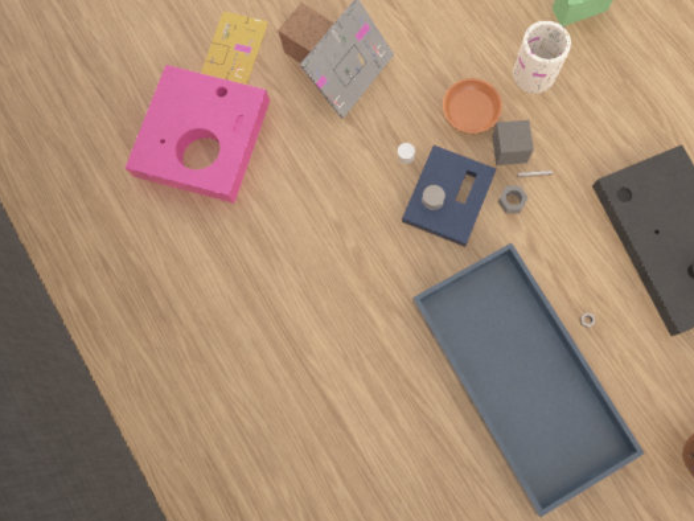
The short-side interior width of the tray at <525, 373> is 104 mm.
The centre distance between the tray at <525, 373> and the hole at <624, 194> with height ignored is 212 mm.
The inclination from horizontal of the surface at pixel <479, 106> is 0 deg.
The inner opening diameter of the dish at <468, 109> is 59 mm.
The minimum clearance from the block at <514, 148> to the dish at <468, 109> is 5 mm.
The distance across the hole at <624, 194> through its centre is 16 mm.
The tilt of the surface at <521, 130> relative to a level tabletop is 0 deg.
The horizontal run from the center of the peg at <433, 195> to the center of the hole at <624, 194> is 195 mm.
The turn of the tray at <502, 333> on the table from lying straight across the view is 62 deg.
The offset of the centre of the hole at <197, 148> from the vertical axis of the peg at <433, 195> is 250 mm.
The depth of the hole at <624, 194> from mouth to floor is 6 mm.
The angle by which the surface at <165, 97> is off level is 0 deg.
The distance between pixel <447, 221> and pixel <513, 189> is 77 mm.
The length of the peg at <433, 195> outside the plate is 14 mm.
